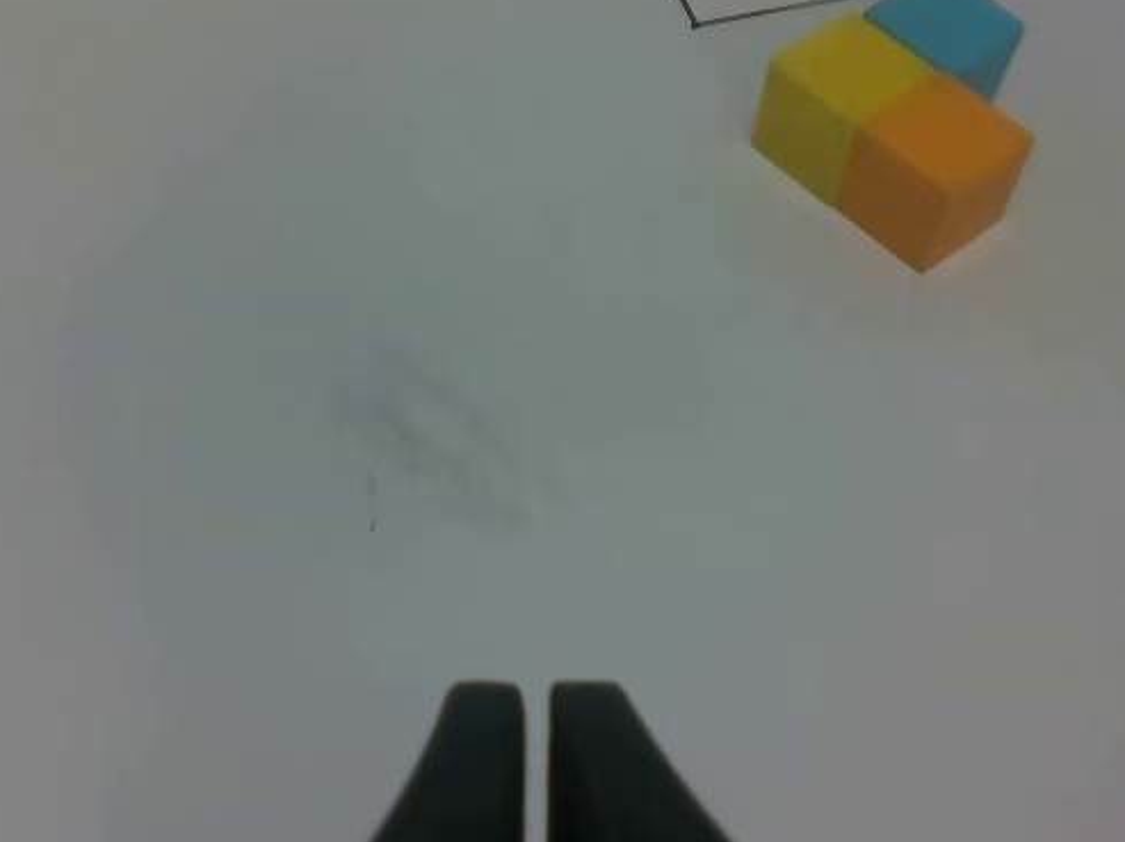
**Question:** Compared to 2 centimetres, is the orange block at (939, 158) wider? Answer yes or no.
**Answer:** yes

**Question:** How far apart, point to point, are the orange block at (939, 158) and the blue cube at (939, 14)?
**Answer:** 58 millimetres

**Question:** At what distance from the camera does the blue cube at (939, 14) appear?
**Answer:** 429 millimetres

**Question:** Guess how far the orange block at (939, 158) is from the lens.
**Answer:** 399 millimetres

